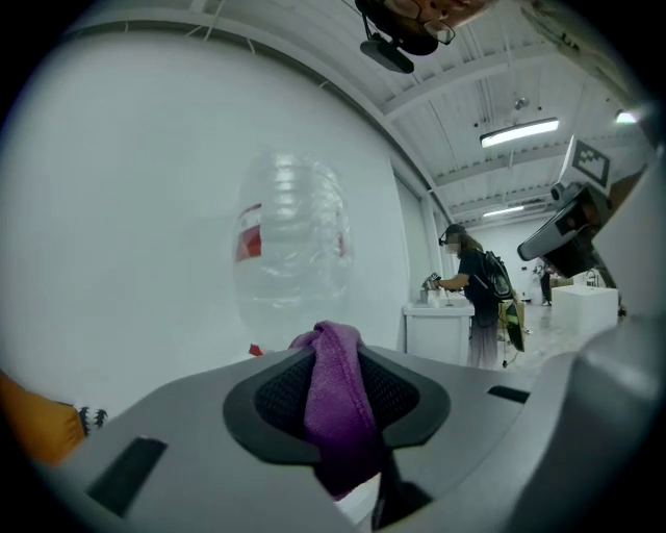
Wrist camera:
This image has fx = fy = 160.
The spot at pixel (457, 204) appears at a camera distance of 2822 mm.
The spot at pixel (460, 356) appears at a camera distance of 841 mm.
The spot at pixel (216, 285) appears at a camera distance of 400 mm.
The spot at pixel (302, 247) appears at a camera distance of 259 mm.
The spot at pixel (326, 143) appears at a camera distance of 826 mm.
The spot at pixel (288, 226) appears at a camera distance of 257 mm.
